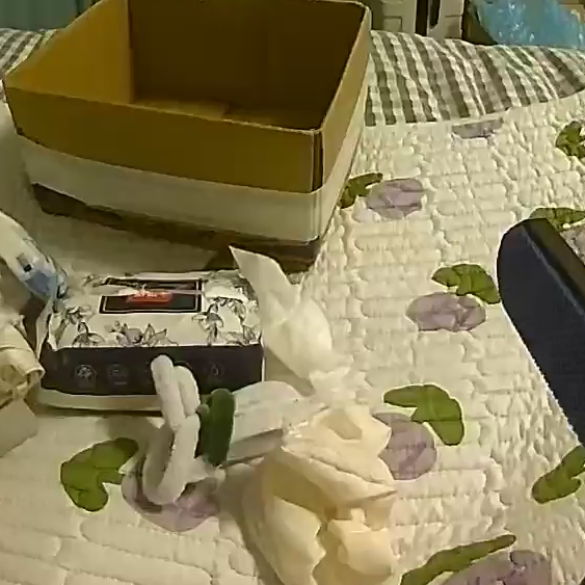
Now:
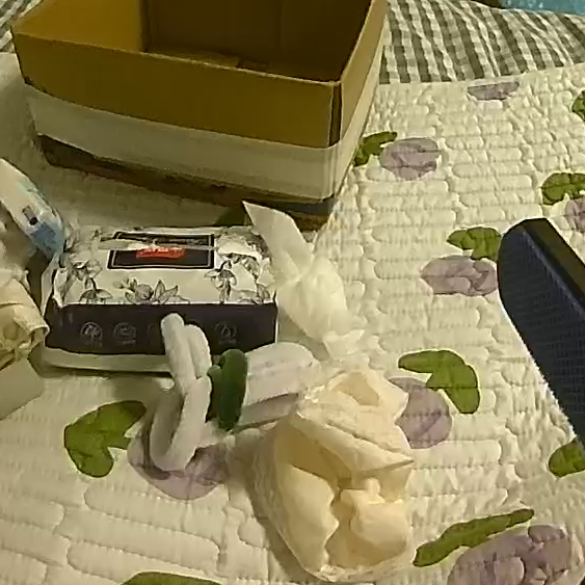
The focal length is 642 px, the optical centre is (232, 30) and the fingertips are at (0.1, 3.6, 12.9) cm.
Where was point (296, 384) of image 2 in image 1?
[281, 421]
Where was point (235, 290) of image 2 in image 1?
[222, 332]
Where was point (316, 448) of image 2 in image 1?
[302, 481]
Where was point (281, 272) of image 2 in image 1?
[267, 314]
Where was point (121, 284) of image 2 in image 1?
[112, 328]
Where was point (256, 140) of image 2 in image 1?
[241, 187]
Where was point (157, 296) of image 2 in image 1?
[147, 339]
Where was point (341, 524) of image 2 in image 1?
[327, 552]
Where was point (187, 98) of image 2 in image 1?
[175, 147]
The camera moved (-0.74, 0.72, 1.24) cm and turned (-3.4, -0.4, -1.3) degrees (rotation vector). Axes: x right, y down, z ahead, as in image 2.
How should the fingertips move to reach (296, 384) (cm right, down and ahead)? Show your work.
Match in image 1: (281, 421)
Lens distortion: too large to triangulate
Estimated depth ≈ 25.2 cm
Right of the camera ≈ 2.8 cm
Down from the camera ≈ 15.7 cm
Offset = (right, down, depth) - fingertips = (2.8, 15.7, 25.2) - (0.1, 3.6, 12.9) = (2.7, 12.1, 12.3) cm
Between the fingers? no
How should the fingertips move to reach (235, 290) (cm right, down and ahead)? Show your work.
Match in image 1: (222, 332)
Lens distortion: too large to triangulate
Estimated depth ≈ 28.0 cm
Right of the camera ≈ 0.1 cm
Down from the camera ≈ 12.0 cm
Offset = (right, down, depth) - fingertips = (0.1, 12.0, 28.0) - (0.1, 3.6, 12.9) = (0.0, 8.4, 15.1) cm
Between the fingers? no
